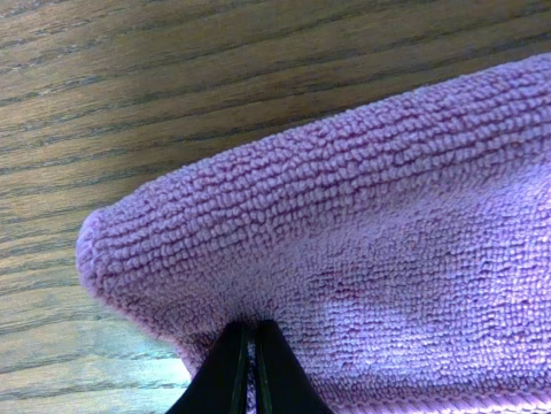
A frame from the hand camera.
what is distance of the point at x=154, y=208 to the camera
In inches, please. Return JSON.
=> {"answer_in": 2.6}
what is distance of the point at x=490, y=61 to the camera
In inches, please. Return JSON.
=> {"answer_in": 3.2}
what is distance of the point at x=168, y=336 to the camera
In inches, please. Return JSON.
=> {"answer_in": 3.2}
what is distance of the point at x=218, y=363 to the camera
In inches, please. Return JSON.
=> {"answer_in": 2.7}
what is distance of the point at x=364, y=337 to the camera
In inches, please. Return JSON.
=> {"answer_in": 3.4}
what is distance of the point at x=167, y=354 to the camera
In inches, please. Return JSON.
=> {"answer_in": 3.9}
